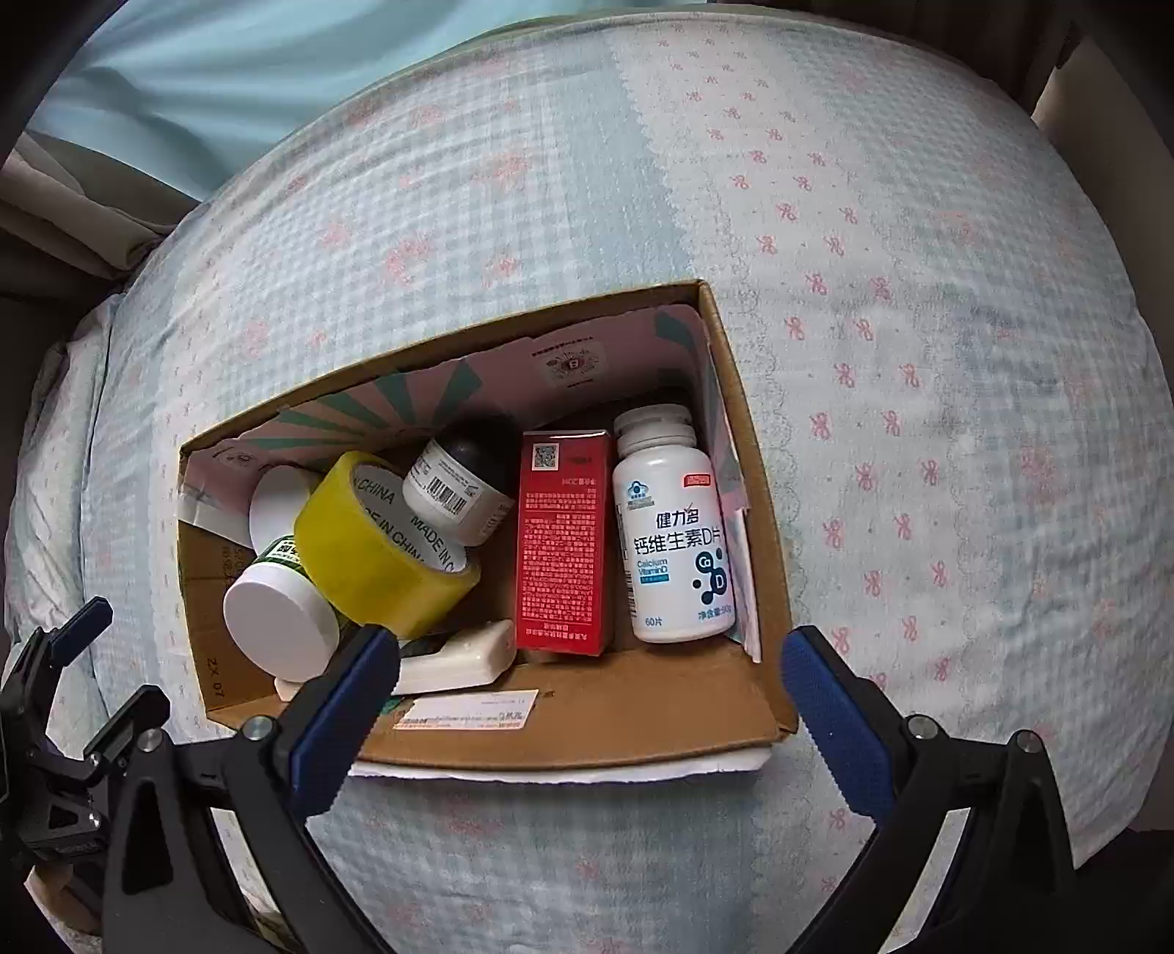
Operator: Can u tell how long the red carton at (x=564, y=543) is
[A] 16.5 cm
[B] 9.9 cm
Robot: B
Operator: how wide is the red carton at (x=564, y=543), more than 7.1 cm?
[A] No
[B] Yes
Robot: A
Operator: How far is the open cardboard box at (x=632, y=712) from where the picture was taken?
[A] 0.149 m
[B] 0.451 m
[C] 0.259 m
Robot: A
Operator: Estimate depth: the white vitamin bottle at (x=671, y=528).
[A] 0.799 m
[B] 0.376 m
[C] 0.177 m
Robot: C
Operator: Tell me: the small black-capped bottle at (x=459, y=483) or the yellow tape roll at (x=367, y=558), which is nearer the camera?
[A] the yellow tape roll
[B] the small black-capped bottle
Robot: A
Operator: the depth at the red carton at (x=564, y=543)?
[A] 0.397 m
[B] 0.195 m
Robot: B
